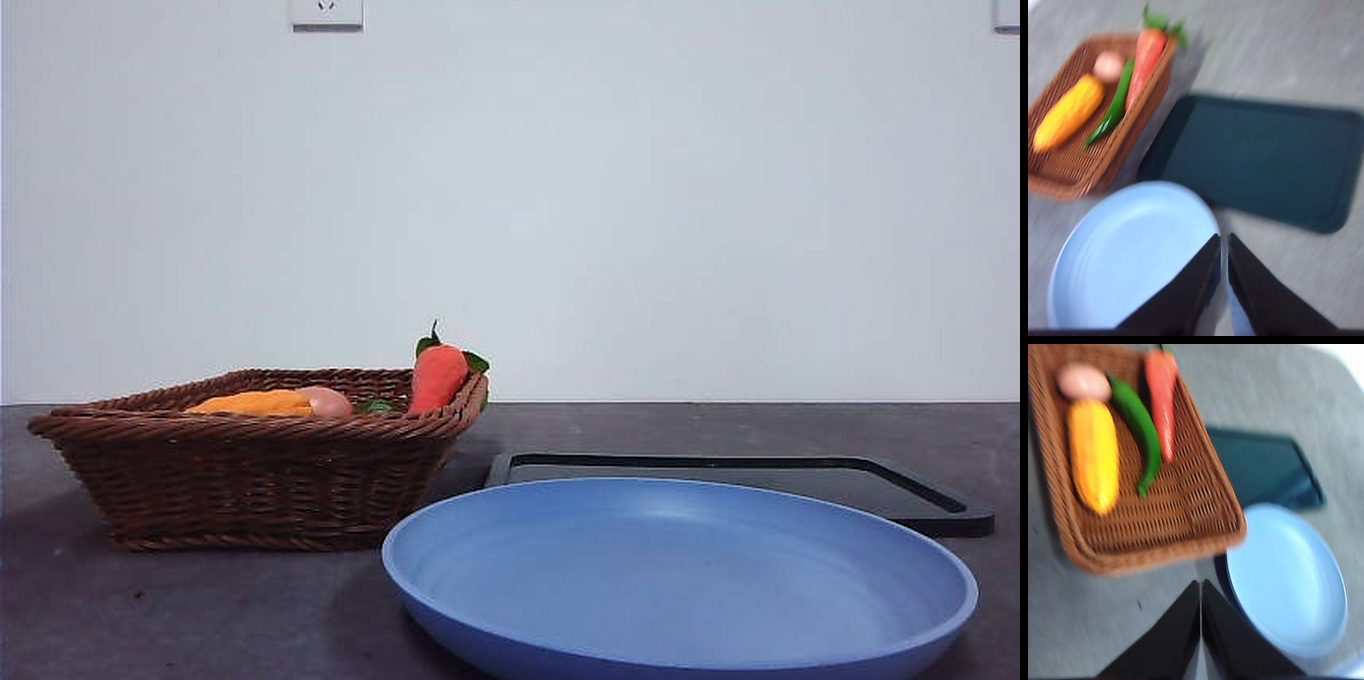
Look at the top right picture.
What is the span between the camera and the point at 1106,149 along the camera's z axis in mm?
388

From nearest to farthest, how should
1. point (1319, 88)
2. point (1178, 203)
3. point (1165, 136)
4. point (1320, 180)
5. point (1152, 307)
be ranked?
point (1152, 307) < point (1320, 180) < point (1178, 203) < point (1319, 88) < point (1165, 136)

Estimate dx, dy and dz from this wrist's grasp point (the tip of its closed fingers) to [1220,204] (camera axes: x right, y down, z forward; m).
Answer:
(0.017, 0.014, 0.247)

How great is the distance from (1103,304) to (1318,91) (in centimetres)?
36.1

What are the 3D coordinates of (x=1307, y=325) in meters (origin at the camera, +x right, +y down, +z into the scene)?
(0.023, 0.032, 0.064)

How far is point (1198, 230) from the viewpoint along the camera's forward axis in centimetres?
35.6

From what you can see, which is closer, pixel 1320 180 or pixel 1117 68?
pixel 1320 180

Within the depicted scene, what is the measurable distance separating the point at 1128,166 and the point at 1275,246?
235 millimetres

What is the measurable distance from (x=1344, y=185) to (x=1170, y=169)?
213 mm

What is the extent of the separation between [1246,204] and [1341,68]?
0.229 meters

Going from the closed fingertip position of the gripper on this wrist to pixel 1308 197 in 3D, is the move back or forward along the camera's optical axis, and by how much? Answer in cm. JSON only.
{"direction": "forward", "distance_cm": 20.9}

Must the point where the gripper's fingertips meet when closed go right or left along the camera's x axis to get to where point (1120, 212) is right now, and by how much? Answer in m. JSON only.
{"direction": "left", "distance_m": 0.104}

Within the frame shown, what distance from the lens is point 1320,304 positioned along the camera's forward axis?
0.280 meters

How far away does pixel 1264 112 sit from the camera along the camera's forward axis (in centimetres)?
40.9

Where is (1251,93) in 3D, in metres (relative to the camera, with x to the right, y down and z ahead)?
(0.078, -0.105, 0.439)

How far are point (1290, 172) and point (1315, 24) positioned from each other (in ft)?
0.870

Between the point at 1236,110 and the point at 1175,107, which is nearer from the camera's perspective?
the point at 1236,110

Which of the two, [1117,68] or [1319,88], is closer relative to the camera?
[1319,88]

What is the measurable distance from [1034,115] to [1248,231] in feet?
1.199

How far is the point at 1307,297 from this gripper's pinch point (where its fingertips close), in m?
0.209

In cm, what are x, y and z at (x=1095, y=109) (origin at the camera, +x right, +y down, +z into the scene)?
(-16.2, -9.5, 52.9)

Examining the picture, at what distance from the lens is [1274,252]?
319 mm

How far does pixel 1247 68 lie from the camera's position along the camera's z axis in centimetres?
46.9

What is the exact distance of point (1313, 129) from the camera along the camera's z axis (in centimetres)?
37.1

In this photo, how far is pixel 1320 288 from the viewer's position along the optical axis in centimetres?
28.7

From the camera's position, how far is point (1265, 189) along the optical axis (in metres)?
0.355

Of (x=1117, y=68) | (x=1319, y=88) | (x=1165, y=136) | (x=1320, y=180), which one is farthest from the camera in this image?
(x=1117, y=68)
